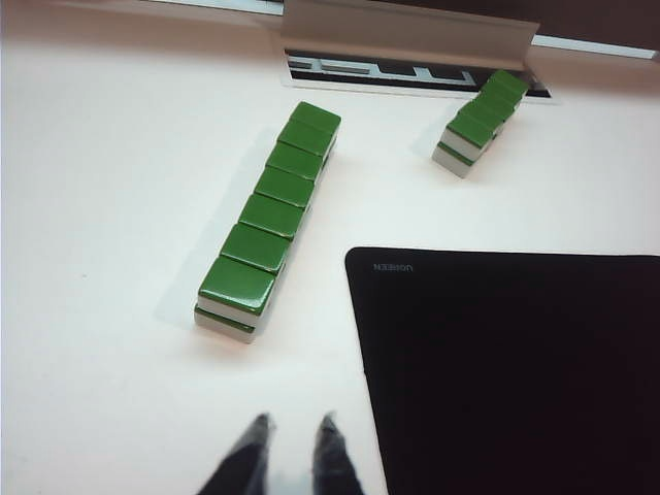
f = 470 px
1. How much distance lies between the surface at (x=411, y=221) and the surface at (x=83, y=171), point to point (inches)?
Roughly 11.5 in
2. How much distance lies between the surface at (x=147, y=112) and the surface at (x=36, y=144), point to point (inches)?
Roughly 4.0 in
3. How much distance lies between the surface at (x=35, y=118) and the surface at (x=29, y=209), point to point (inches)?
Roughly 4.4 in
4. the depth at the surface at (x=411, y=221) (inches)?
Roughly 17.8 in
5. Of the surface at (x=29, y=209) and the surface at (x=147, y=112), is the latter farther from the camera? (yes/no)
Yes
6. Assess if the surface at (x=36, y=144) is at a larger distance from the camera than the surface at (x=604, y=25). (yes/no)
No
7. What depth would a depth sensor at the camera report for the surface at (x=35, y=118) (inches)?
Roughly 16.6 in
